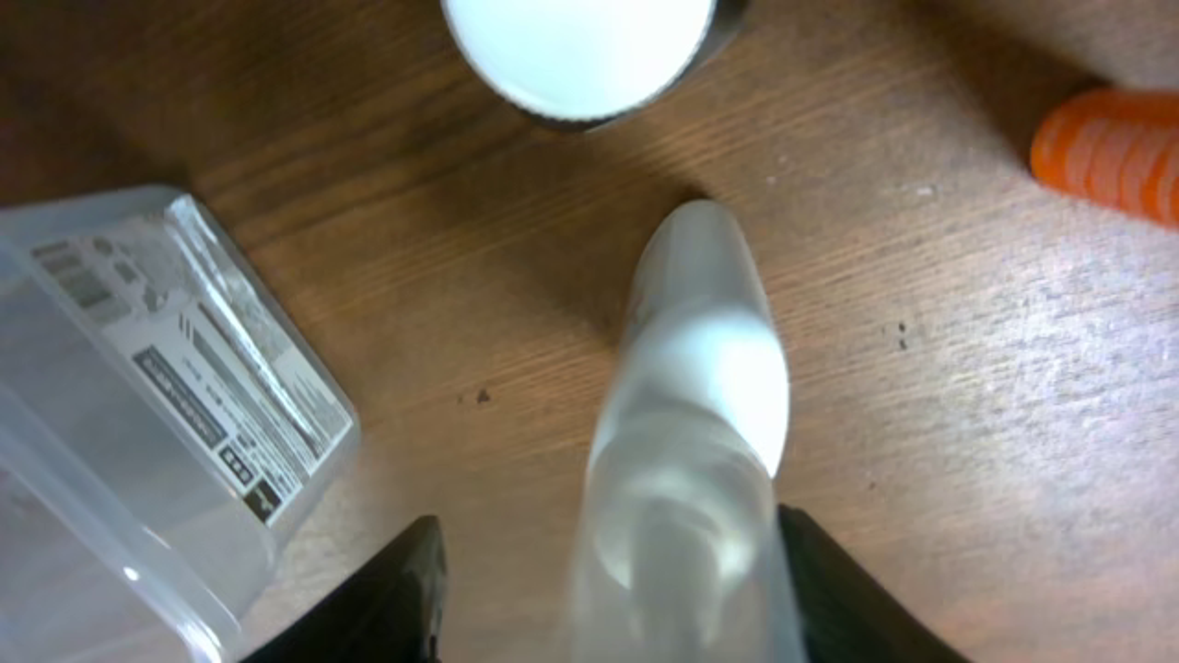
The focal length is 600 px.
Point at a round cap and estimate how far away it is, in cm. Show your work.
Pixel: (579, 58)
Edges: (468, 59), (689, 59)
Span in pixels = 689 − 468 = 221 px
True span ≈ 2.4 cm
Depth = focal length × true span ÷ span in pixels = 600 × 2.4 ÷ 221 = 6.5 cm
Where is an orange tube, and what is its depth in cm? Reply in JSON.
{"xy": [1108, 139], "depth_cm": 13.4}
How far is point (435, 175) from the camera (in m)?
0.19
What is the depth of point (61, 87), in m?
0.19
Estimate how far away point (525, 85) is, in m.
0.07
